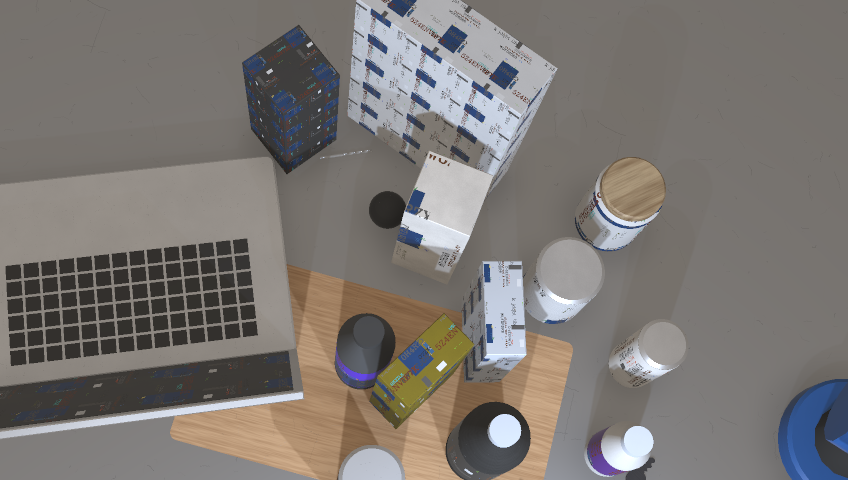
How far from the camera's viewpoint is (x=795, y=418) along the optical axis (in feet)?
4.266

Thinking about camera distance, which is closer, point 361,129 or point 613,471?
point 613,471

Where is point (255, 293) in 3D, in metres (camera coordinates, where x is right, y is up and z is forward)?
(-0.187, -0.059, 1.306)

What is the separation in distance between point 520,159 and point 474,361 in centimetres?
28.1

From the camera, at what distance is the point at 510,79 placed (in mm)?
1093

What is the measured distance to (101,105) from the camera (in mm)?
1361

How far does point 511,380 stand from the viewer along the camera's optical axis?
131.8 centimetres

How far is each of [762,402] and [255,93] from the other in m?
0.662

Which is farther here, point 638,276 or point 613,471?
point 638,276

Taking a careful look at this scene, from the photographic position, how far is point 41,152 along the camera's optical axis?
134.0cm

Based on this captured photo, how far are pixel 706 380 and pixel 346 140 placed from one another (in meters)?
0.496

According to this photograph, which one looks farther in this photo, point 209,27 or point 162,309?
point 209,27

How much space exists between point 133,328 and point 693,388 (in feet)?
2.058

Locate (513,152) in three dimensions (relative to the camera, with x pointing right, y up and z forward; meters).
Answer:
(0.098, 0.095, 1.286)

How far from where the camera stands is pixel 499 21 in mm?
1436

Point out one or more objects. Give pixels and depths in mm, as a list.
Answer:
- box [440,217]: 1150 mm

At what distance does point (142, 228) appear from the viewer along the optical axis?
1.314 m

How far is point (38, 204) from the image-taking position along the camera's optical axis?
131.1cm
